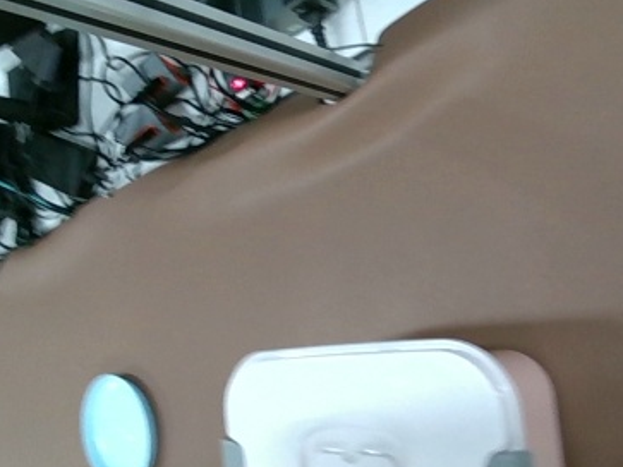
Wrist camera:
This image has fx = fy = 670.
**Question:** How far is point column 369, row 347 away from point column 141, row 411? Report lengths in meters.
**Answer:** 0.592 m.

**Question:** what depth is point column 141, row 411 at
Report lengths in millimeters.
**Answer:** 1051 mm.

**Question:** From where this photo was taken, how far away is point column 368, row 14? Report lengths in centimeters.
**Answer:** 78.7 cm.

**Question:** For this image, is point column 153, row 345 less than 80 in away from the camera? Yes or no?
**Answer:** Yes.

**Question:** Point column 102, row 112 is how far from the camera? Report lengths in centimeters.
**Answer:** 116.8 cm.

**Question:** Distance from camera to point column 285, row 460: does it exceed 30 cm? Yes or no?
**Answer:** Yes.

